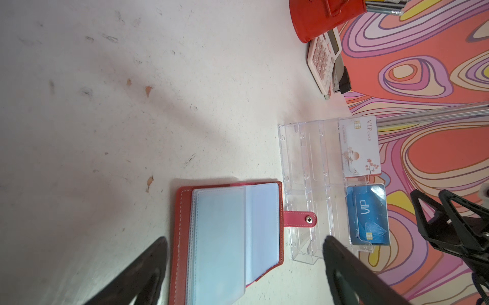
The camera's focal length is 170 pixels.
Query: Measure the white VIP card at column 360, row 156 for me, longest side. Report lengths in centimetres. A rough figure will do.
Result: 9 cm.
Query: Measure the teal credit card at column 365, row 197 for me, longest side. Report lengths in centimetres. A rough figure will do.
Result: 9 cm.
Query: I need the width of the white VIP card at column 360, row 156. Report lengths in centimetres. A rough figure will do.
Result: 6 cm.
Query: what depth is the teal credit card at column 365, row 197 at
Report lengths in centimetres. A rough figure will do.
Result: 28 cm.
